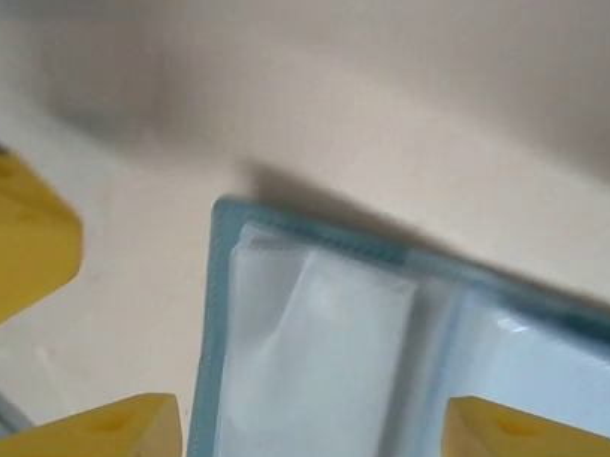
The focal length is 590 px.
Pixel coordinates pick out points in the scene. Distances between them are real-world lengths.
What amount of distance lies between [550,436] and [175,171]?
0.153 metres

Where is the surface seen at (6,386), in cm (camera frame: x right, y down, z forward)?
(-15.7, 8.3, 30.8)

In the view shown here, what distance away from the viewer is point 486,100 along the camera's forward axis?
139mm

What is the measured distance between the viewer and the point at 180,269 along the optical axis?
0.212 m

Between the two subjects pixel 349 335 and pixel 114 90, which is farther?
pixel 114 90

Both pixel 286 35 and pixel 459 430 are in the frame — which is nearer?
pixel 459 430

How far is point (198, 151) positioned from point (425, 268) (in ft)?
0.275

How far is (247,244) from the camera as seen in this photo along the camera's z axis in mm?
190

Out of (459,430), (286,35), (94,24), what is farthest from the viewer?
(94,24)

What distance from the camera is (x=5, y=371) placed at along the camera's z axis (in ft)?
1.001

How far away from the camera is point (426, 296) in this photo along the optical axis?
160 millimetres

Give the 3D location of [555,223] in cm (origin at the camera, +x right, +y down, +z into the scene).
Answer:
(5.9, -0.1, 13.8)

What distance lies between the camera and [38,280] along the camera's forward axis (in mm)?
146

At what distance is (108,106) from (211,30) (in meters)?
0.056

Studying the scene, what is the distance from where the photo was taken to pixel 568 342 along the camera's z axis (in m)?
0.142

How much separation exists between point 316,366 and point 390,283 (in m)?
0.041

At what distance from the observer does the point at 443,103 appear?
145 mm

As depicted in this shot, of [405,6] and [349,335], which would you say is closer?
[405,6]

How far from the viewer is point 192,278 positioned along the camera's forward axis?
8.27 inches

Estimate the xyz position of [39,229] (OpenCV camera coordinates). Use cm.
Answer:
(-6.4, 0.0, 14.2)

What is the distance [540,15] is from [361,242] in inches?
2.90

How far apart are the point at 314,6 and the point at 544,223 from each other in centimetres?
8.2

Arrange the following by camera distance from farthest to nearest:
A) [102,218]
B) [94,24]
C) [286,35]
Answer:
[102,218] → [94,24] → [286,35]
